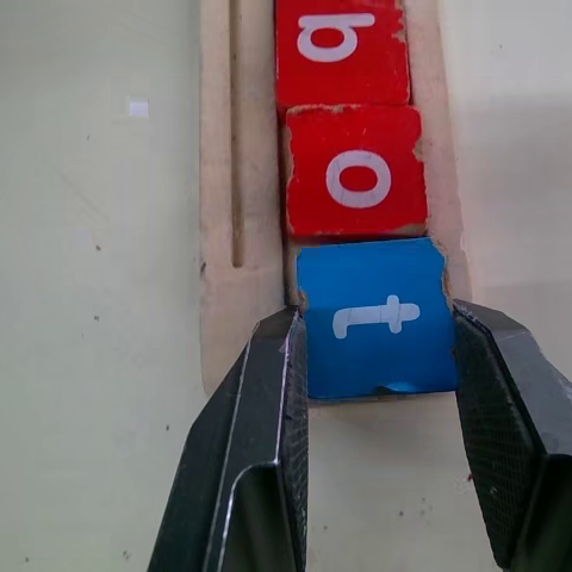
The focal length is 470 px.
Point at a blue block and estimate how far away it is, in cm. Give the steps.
Position in the image: (378, 315)
Edge pixels: (370, 242), (382, 390)
Apparent span = √((382 - 370)² + (390 - 242)²) = 148 px
Real span ≈ 3.0 cm
Distance = focal length · real span / apparent span = 470 · 3.0 / 148 = 9.5 cm
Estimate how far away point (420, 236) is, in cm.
10.5
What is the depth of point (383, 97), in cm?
10.8
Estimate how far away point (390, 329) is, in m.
0.09
